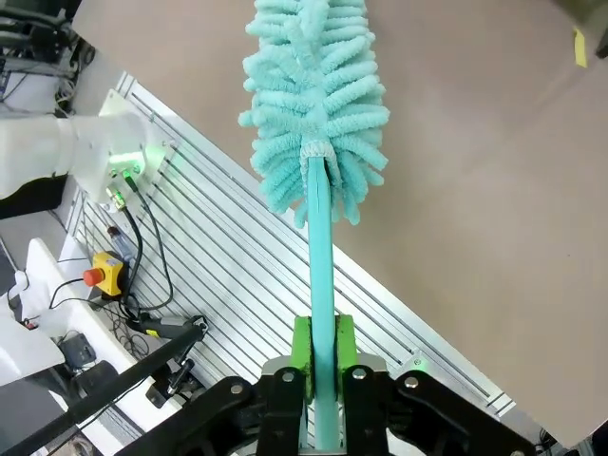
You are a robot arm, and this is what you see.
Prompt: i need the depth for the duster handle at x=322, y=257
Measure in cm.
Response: 13.1 cm

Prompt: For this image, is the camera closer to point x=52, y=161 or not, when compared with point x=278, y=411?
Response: nope

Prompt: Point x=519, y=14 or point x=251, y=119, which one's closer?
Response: point x=251, y=119

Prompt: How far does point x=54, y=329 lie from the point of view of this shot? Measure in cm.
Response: 69.3 cm

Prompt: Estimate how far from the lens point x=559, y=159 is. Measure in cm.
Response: 27.7 cm

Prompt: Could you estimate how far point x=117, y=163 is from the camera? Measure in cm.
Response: 62.9 cm

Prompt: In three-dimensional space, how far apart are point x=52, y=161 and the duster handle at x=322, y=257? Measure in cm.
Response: 55.6 cm

